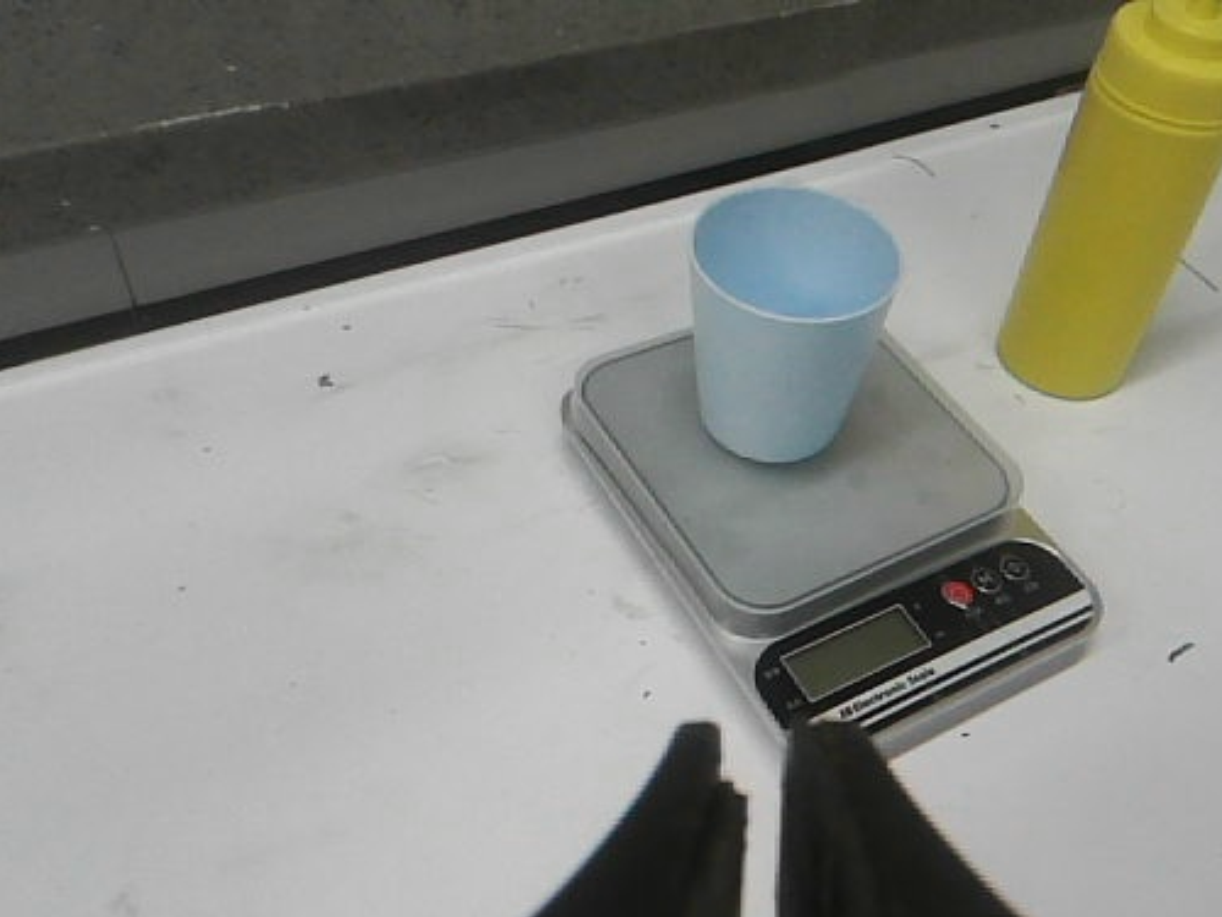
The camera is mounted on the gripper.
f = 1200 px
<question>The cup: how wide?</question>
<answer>64 mm</answer>
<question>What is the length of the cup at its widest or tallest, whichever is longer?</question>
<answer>99 mm</answer>
